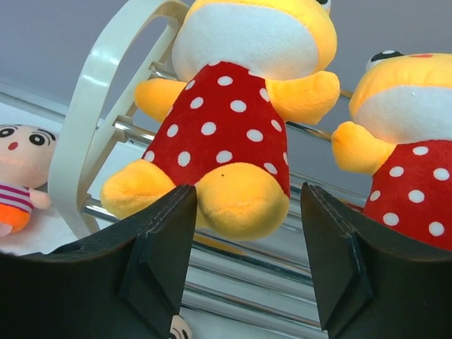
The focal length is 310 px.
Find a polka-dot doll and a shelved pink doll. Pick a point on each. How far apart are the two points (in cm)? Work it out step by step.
Polka-dot doll: at (256, 40), depth ≈ 17.9 cm
Shelved pink doll: at (25, 147), depth ≈ 44.9 cm
Offset across the image ≈ 33.5 cm
Depth offset = 44.9 − 17.9 = 27.0 cm
Total distance = √(offset across the image² + depth offset²) = √(33.5² + 27.0²) = 43.0 cm
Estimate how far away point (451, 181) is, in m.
0.18
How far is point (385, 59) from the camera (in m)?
0.24
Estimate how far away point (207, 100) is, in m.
0.17
